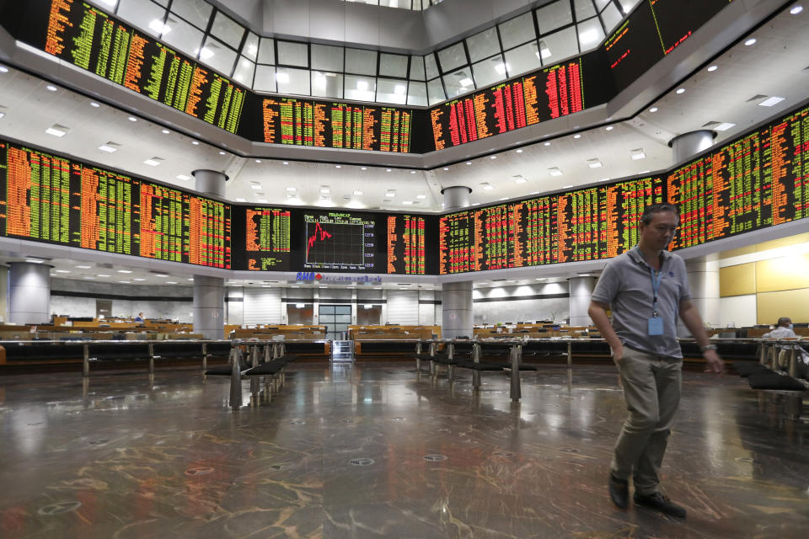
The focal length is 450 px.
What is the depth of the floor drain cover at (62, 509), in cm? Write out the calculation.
Endpoints: (37, 512), (81, 503)
Actual size ≈ 22.6 cm
Apparent size = sqrt((81 - 37)^2 + (512 - 503)^2) = 45 px
Depth = focal length * actual size / apparent size = 450 * 22.6 / 45 = 226.0 cm
